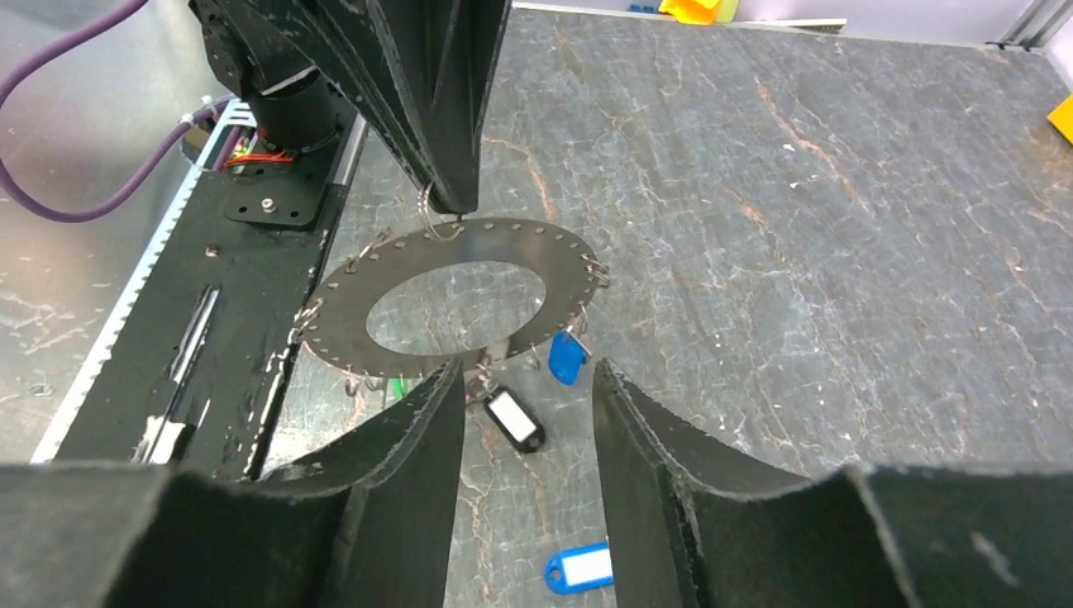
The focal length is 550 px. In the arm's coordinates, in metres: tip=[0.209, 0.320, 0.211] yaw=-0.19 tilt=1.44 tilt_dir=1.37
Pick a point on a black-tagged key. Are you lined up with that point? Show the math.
Black-tagged key: pixel (511, 414)
Going straight down, the gripper lands at: (504, 514)
Offset right in the picture ≈ 0.003 m
Offset up in the picture ≈ 0.061 m
Picture right, in the arm's axes = (cos(yaw), sin(yaw)) = (cos(-0.19), sin(-0.19)) = (0.982, -0.189)
Picture up, in the arm's axes = (-sin(yaw), cos(yaw)) = (0.189, 0.982)
Move = offset right * picture right + offset up * picture up = 0.003 * (0.982, -0.189) + 0.061 * (0.189, 0.982) = (0.014, 0.059) m
Target = tip + move = (0.209, 0.320) + (0.014, 0.059) = (0.223, 0.379) m
Length of the move = sqrt(0.014^2 + 0.059^2) = 0.061 m
Lined up (within 0.02 m)? 0.061 >= 0.02, so no
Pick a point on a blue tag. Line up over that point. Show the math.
Blue tag: pixel (568, 357)
Going straight down, the gripper lands at: (504, 514)
Offset right in the picture ≈ 0.036 m
Offset up in the picture ≈ 0.087 m
Picture right, in the arm's axes = (cos(yaw), sin(yaw)) = (cos(-0.19), sin(-0.19)) = (0.982, -0.189)
Picture up, in the arm's axes = (-sin(yaw), cos(yaw)) = (0.189, 0.982)
Move = offset right * picture right + offset up * picture up = 0.036 * (0.982, -0.189) + 0.087 * (0.189, 0.982) = (0.052, 0.079) m
Target = tip + move = (0.209, 0.320) + (0.052, 0.079) = (0.261, 0.399) m
Length of the move = sqrt(0.052^2 + 0.079^2) = 0.095 m
Lined up before the move (within 0.02 m)? 0.095 >= 0.02, so no
